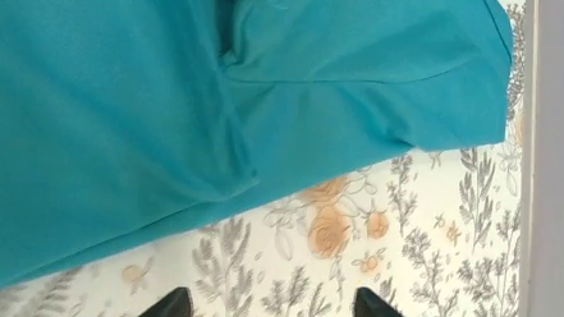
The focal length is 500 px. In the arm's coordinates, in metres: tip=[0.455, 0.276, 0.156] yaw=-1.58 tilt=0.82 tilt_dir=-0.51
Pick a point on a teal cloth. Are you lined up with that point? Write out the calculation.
Teal cloth: pixel (79, 100)
Where the gripper would land, going straight down: (161, 233)
Offset right in the image ≈ -0.037 m
Offset up in the image ≈ 0.067 m
Image right, in the arm's axes = (cos(yaw), sin(yaw)) = (cos(-1.58), sin(-1.58)) = (-0.009, -1.000)
Image up, in the arm's axes = (-sin(yaw), cos(yaw)) = (1.000, -0.009)
Move = offset right × image right + offset up × image up = -0.037 × (-0.009, -1.000) + 0.067 × (1.000, -0.009) = (0.067, 0.036) m
New position = tip + move = (0.455, 0.276) + (0.067, 0.036) = (0.522, 0.312) m
Length of the move = √(0.067² + 0.036²) = 0.076 m
Lined up (within 0.02 m)? 0.076 ≥ 0.02, so no
